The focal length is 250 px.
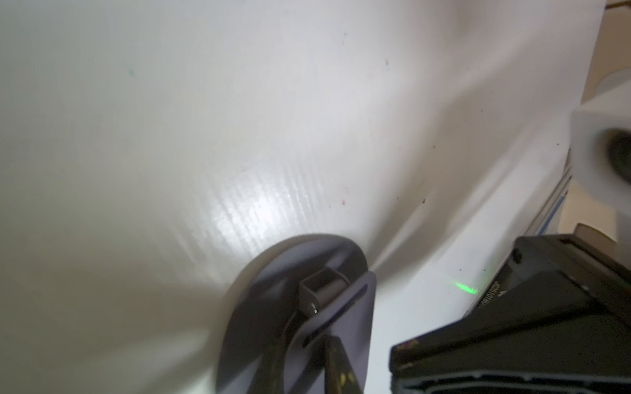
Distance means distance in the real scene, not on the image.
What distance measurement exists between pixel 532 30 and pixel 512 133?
0.07 meters

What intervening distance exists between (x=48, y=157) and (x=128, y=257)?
0.03m

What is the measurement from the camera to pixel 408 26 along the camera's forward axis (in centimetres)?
10.2

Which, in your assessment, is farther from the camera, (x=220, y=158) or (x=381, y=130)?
(x=381, y=130)

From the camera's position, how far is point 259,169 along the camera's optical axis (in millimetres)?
78

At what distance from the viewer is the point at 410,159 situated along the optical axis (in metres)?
0.13

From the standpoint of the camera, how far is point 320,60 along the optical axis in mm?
81

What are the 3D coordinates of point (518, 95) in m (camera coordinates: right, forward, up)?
(0.151, 0.198, 0.071)

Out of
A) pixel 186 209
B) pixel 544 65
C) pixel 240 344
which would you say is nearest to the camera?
pixel 186 209

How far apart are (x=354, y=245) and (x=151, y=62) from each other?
0.10 metres

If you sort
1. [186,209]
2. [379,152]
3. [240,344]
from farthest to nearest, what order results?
1. [379,152]
2. [240,344]
3. [186,209]

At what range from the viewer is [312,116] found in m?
0.09

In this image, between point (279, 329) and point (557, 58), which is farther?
point (557, 58)

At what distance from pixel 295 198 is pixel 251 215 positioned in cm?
1.7

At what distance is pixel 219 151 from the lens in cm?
6.9

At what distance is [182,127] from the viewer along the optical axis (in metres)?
0.06

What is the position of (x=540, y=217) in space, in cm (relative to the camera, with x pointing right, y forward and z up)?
(32.2, 37.4, -2.8)

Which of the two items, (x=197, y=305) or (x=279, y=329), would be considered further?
(x=279, y=329)

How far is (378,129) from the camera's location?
0.11m

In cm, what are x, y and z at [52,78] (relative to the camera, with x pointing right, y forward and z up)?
(-5.1, 4.8, 2.1)

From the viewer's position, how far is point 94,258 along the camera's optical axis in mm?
58

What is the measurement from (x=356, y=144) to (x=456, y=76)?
0.250 feet
